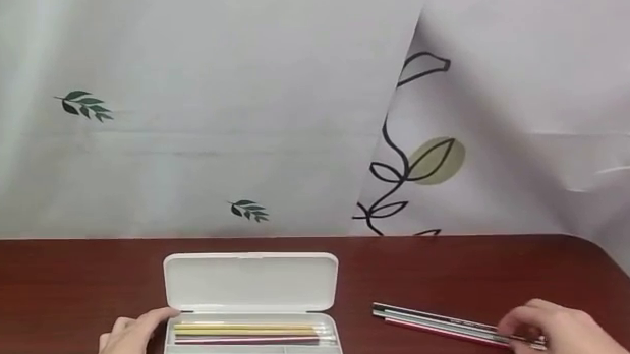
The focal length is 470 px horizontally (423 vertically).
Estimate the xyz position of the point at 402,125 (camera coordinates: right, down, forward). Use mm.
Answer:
(103, -69, 626)

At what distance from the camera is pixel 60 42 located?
17.99 inches

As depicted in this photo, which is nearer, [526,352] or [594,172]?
[526,352]

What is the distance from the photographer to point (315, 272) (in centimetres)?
56.4

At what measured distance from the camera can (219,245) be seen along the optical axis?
2.420 ft

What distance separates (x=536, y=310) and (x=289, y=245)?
1.082 ft

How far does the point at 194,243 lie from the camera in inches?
28.71

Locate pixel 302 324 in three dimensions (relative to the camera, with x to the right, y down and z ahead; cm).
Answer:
(-1.4, 19.7, 56.7)

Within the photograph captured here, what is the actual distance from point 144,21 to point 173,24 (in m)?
0.030

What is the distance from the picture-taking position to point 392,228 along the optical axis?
74.3cm

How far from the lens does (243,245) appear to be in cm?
73.9

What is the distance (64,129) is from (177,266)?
0.760 ft

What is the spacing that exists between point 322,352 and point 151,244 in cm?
33.2

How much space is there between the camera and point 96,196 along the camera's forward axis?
1.990 ft

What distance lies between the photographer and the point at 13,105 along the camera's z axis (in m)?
0.489

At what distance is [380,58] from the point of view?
542 millimetres

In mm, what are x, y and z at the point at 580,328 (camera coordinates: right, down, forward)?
(240, 158, 505)

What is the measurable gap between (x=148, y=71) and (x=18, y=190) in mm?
277

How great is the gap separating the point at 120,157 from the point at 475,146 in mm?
450
